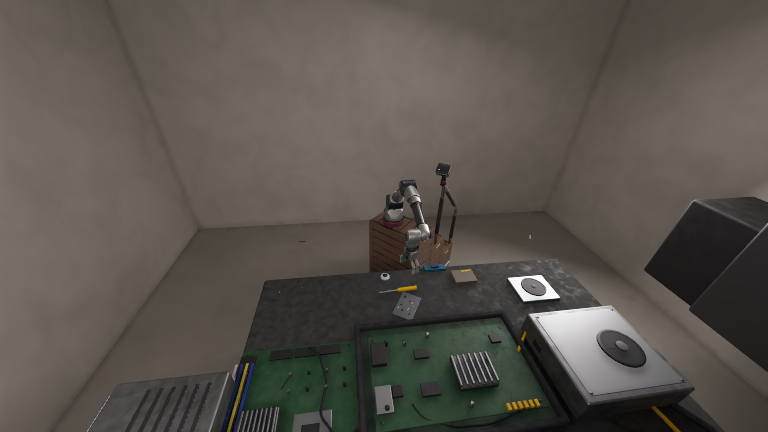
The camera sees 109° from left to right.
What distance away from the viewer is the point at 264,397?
1.32 meters

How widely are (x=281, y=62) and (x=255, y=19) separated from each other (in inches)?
15.26

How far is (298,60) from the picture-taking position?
2.80 meters

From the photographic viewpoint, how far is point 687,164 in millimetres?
2473

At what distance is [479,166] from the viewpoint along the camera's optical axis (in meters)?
3.72

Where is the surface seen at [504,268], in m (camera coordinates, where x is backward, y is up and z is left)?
(-2.127, -0.400, -0.918)

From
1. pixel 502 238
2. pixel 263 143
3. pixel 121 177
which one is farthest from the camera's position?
pixel 502 238

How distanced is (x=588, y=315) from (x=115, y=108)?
3901 mm

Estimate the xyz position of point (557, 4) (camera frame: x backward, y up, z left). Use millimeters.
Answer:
(-2839, 2151, -1765)

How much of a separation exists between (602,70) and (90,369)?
221.16 inches

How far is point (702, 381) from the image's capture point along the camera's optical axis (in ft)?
7.09

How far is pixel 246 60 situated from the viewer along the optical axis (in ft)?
8.99

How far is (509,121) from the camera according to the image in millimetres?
3440

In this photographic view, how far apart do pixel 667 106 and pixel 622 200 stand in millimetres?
972

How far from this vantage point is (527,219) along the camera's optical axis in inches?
160.04

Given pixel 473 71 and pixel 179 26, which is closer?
pixel 179 26

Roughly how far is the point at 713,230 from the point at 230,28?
13.134 ft

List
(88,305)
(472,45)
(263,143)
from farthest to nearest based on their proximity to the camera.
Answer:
(263,143) → (472,45) → (88,305)

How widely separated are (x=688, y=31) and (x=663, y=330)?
8.678ft

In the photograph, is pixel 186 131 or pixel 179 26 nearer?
pixel 179 26

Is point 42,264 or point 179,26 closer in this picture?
point 42,264

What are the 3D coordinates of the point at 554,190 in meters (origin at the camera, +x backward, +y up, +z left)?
(-4.074, 0.372, -2.489)

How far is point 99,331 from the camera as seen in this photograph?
2.17m
